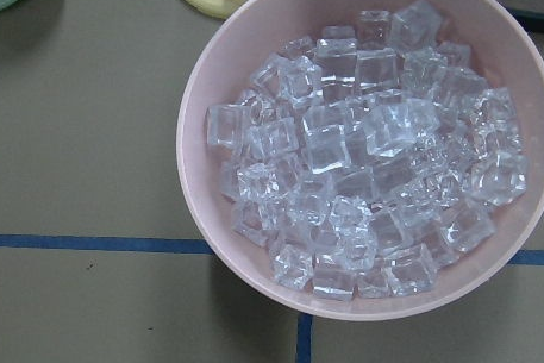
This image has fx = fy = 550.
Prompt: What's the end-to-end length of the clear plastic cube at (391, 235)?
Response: 25 mm end to end.

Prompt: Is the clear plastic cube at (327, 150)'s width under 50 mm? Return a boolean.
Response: True

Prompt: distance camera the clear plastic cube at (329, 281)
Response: Approximately 329 mm.

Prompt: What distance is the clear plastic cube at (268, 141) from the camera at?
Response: Roughly 342 mm.

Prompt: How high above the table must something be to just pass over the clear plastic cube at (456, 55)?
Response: Its top is 65 mm up.

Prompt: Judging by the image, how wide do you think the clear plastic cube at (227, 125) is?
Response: That'd be about 25 mm.

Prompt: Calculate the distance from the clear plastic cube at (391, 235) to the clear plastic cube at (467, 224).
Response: Best guess: 44 mm.

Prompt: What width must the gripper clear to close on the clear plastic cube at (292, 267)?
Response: About 24 mm.

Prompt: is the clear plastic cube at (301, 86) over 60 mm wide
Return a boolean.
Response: False

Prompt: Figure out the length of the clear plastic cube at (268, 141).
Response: It comes to about 31 mm.

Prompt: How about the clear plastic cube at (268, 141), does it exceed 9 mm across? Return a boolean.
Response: True

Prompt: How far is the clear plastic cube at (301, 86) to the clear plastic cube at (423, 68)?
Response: 73 mm or so.

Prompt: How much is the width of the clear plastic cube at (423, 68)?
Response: Just about 24 mm.

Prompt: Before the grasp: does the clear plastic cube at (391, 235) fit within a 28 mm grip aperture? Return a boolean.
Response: True

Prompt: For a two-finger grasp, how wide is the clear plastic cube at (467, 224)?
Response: About 27 mm, judging by the image.

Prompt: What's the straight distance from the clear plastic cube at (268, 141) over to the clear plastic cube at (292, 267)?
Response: That's roughly 80 mm.

